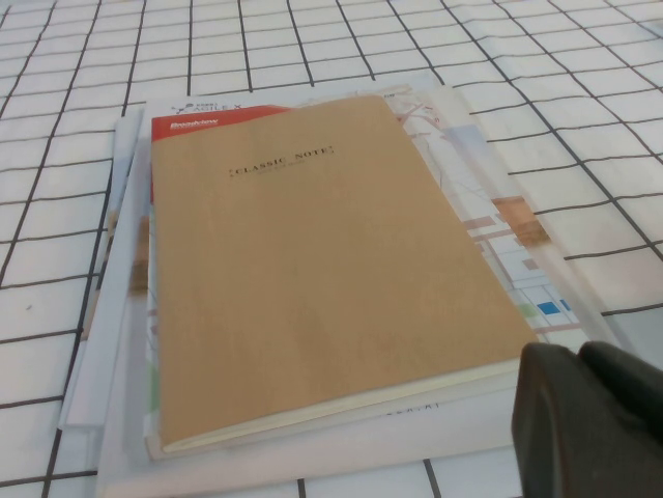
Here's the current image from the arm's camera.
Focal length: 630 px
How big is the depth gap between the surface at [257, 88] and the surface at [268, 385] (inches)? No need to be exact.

10 inches.

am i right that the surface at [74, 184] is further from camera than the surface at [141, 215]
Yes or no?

Yes.

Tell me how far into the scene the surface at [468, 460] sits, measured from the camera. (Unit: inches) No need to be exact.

9 inches.

